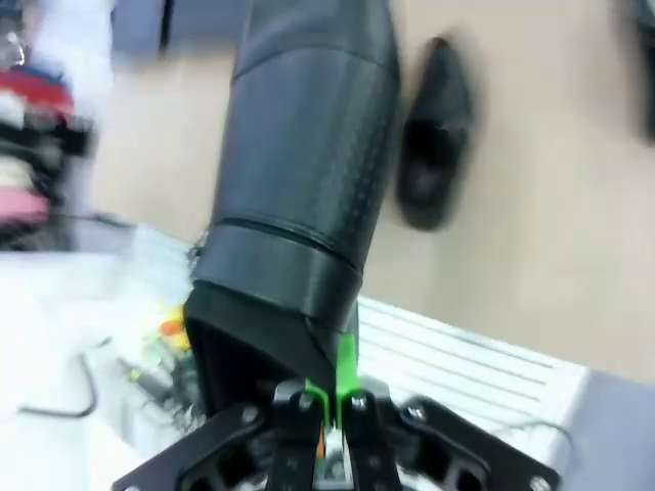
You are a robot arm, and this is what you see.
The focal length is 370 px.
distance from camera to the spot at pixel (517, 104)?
412mm
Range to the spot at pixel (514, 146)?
418mm
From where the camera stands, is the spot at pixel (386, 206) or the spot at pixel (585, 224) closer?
the spot at pixel (585, 224)
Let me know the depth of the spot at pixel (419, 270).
474mm
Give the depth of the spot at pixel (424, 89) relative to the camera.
405mm
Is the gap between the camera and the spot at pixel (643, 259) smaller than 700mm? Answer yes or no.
yes
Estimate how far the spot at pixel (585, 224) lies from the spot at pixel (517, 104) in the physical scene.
176mm
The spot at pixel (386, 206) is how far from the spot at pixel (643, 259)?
358mm
